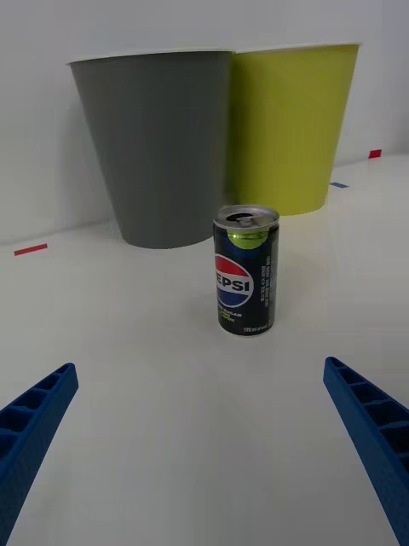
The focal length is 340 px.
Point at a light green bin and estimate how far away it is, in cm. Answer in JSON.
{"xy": [289, 128], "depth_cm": 47.2}
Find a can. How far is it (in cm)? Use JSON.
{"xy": [244, 270], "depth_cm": 26.0}
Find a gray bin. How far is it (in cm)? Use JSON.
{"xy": [152, 145], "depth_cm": 39.2}
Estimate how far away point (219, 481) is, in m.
0.182
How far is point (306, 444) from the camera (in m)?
0.197
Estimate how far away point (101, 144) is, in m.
0.416
